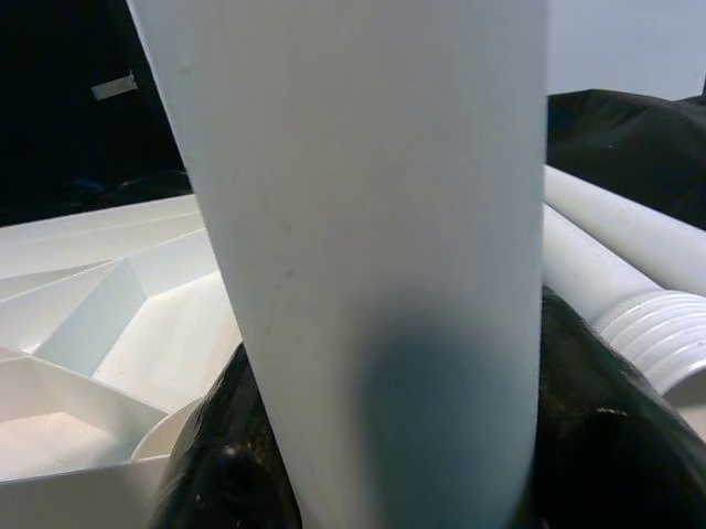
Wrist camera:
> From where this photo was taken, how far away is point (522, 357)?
0.055 meters
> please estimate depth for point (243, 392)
0.062 meters
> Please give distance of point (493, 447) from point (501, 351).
0.012 meters
